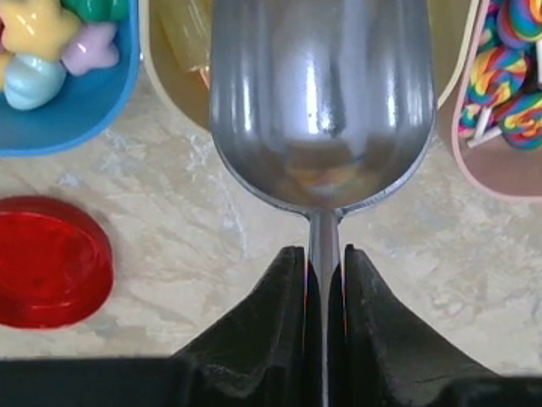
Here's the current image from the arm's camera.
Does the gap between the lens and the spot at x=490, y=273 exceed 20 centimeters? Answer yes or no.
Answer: Yes.
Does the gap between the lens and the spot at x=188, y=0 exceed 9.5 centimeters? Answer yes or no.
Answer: Yes.
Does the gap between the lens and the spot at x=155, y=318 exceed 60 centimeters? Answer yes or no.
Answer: No.
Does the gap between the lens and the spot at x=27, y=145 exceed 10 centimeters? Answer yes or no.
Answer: Yes.
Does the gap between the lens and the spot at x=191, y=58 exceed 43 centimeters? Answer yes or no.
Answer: No.
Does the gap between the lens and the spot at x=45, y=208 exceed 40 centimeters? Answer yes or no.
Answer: No.
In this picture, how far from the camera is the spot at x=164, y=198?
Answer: Approximately 25.7 centimeters.
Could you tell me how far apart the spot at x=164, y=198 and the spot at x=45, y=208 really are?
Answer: Approximately 4.6 centimeters.
